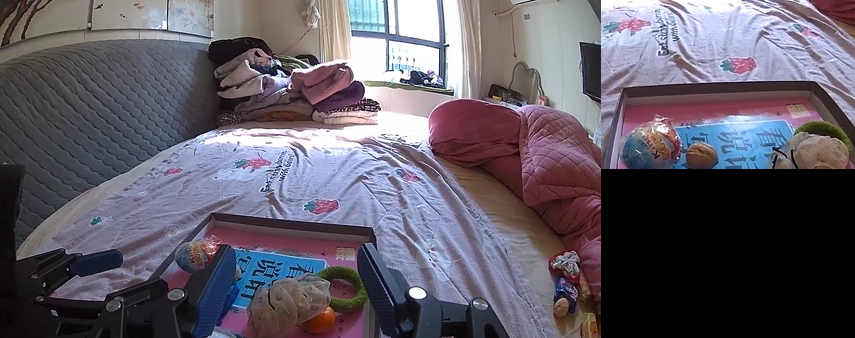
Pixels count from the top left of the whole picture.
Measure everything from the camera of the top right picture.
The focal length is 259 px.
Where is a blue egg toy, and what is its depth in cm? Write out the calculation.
Position in the image: (650, 148)
Opposite edges: (623, 162), (678, 136)
Apparent size = √((678 − 623)² + (162 − 136)²) = 61 px
True size ≈ 6.3 cm
Distance = focal length × true size ÷ apparent size = 259 × 6.3 ÷ 61 = 26.7 cm
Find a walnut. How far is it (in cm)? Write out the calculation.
Position in the image: (701, 155)
Opposite edges: (685, 156), (717, 156)
Apparent size = 717 − 685 = 32 px
True size ≈ 3.4 cm
Distance = focal length × true size ÷ apparent size = 259 × 3.4 ÷ 32 = 27.5 cm
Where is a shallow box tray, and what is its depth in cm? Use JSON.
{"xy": [845, 125], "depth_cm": 32.6}
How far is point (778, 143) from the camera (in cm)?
32.3
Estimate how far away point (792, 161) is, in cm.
23.4
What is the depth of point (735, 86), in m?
0.38
